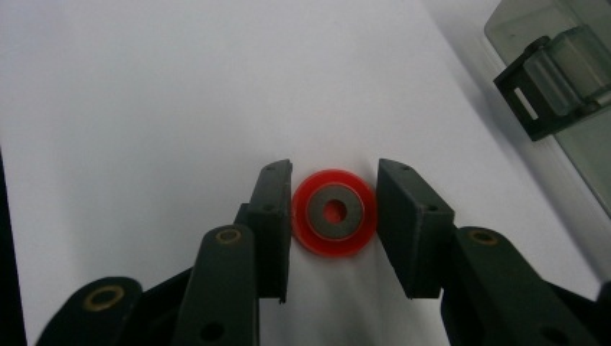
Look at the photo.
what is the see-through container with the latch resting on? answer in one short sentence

it's resting on a plain white surface.

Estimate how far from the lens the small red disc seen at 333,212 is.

10.5 centimetres

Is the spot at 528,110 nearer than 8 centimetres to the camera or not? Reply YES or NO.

NO

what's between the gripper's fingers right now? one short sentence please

a small round red piece with a grey ring in its middle is between the fingers.

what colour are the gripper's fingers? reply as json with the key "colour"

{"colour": "black"}

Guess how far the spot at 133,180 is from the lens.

11.8 centimetres

